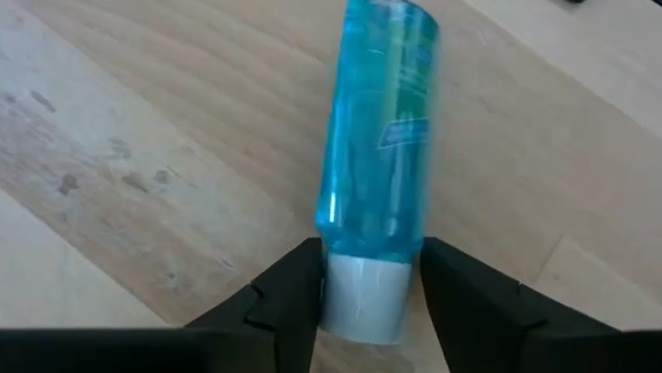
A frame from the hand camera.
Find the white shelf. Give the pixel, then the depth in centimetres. white shelf not found
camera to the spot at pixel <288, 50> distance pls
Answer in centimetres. 11.8
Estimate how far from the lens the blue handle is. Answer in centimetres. blue handle not visible
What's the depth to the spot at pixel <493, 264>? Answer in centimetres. 11.1
